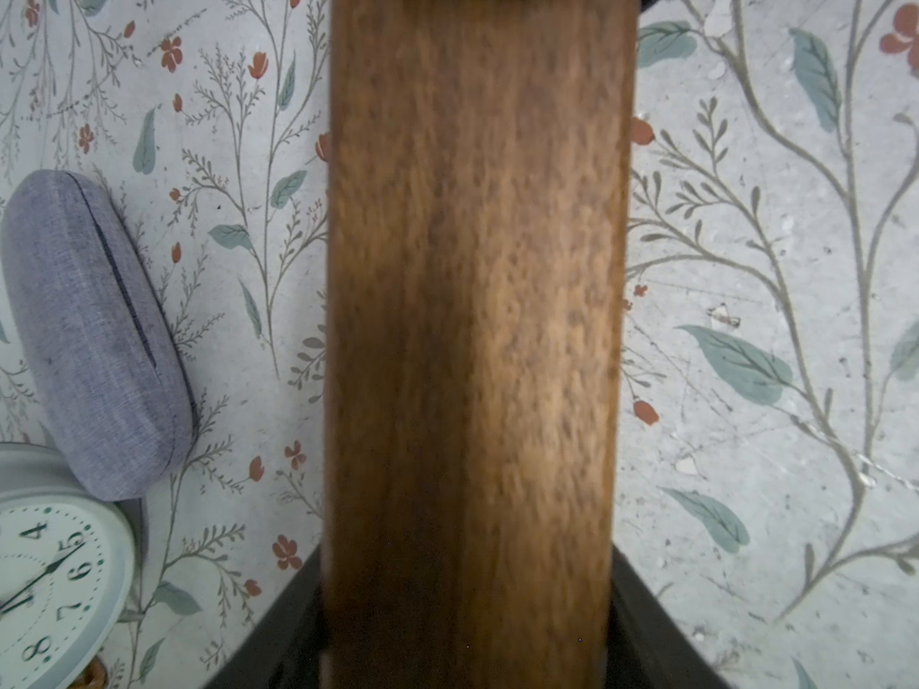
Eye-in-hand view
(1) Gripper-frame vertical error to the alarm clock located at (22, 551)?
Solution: Down: 3 inches.
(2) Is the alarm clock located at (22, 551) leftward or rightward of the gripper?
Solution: Left.
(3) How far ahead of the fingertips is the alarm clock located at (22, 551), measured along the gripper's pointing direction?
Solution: 2 inches.
